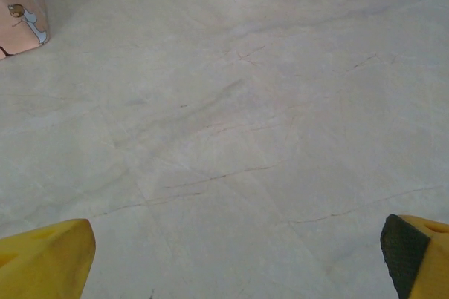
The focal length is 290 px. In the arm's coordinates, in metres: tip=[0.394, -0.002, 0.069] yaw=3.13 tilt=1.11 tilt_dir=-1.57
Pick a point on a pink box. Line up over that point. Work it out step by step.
Pink box: pixel (24, 24)
Spot straight below the gripper: (244, 270)
Offset right in the image ≈ -0.167 m
Offset up in the image ≈ 0.172 m
Image right, in the arm's axes = (cos(yaw), sin(yaw)) = (cos(3.13), sin(3.13)) = (-1.000, 0.012)
Image up, in the arm's axes = (-sin(yaw), cos(yaw)) = (-0.012, -1.000)
Move = offset right * image right + offset up * image up = -0.167 * (-1.000, 0.012) + 0.172 * (-0.012, -1.000) = (0.165, -0.174) m
Goal = tip + move = (0.394, -0.002) + (0.165, -0.174) = (0.559, -0.176) m
Length of the move = sqrt(0.165^2 + (-0.174)^2) = 0.240 m
Already lined up (within 0.02 m)? 0.240 >= 0.02, so no
